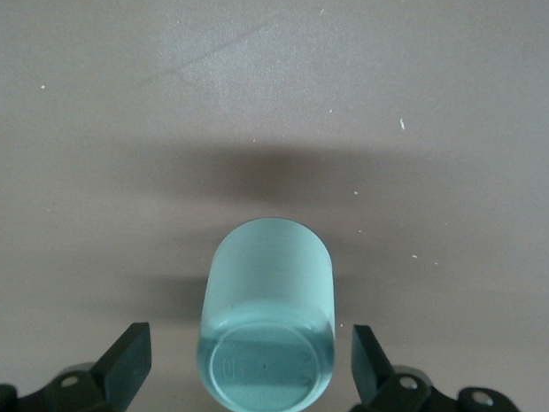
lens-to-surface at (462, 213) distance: 199 mm
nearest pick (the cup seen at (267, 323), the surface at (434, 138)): the cup seen at (267, 323)
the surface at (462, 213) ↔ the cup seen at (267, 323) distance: 143 mm
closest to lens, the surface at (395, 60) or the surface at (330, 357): the surface at (330, 357)
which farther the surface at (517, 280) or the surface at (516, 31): the surface at (517, 280)
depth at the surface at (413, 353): 223 mm
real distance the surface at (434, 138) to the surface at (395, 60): 47 mm
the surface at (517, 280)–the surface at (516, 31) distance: 143 mm
